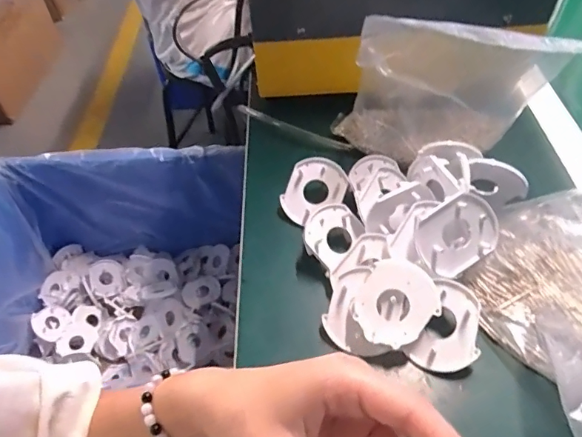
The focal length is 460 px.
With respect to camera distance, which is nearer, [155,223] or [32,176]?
[32,176]

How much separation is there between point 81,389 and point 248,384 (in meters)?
0.135

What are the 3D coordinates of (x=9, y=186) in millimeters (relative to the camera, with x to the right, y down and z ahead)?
(-487, -56, 792)

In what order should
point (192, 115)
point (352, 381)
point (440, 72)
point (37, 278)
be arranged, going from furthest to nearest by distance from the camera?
point (192, 115) → point (37, 278) → point (440, 72) → point (352, 381)

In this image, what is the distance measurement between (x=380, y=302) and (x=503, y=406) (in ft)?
0.380

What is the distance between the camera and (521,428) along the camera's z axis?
33.3 cm

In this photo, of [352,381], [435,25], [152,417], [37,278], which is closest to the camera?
[352,381]

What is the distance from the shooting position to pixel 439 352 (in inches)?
14.06

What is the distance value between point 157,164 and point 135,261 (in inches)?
8.99

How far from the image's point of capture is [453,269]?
38.4 centimetres

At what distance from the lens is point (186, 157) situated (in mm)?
781

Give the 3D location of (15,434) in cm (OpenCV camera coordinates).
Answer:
(-15.2, 11.9, 25.3)

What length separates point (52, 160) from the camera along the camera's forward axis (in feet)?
2.533

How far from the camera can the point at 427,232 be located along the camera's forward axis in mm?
380

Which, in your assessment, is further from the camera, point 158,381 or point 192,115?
point 192,115

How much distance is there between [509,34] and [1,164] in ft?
2.551

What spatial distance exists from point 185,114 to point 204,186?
1.044m

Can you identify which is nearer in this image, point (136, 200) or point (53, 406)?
point (53, 406)

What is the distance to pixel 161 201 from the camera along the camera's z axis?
84.2 cm

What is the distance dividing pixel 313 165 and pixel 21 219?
2.058 feet

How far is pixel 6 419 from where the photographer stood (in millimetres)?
245

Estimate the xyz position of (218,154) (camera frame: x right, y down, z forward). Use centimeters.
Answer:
(-12.5, -11.0, 78.5)

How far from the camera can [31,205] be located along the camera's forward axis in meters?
0.838
